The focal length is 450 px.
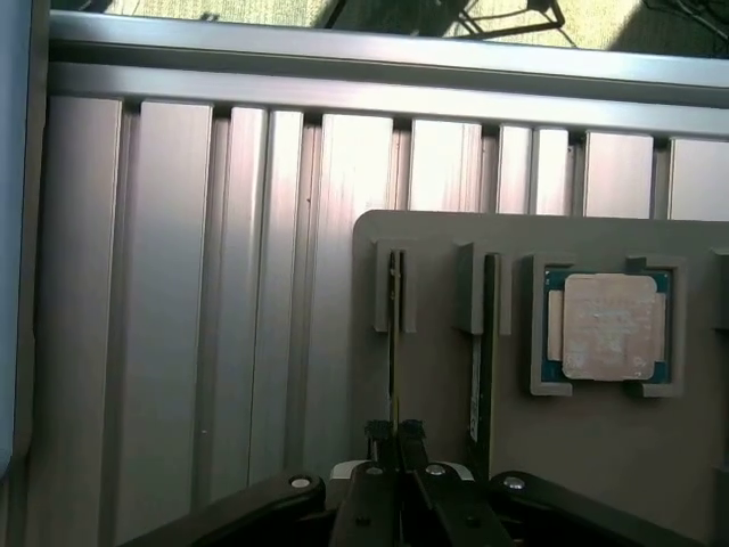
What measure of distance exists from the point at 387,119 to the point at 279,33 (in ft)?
0.20

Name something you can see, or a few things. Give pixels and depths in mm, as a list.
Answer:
- tabletop [171, 296]: 197 mm
- ram [393, 332]: 182 mm
- grey holder [437, 388]: 194 mm

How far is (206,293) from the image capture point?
0.20m

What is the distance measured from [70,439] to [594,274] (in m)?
0.23

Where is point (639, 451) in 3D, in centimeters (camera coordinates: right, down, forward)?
(12.3, 7.7, 19.7)

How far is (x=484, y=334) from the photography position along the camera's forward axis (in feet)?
0.59

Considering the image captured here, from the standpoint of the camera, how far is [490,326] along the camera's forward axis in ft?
0.58

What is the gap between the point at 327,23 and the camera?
998mm

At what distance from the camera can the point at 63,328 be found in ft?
0.64

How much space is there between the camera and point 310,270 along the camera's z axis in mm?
199

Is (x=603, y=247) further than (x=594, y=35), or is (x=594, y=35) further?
(x=594, y=35)

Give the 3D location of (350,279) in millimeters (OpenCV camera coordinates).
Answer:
(-6, 0, 199)

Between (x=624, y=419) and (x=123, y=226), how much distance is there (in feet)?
0.78

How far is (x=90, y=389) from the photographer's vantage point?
0.20 m

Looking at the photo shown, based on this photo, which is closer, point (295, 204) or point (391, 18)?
point (295, 204)

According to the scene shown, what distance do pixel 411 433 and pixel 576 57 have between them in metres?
0.18

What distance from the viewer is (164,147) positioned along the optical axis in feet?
0.65
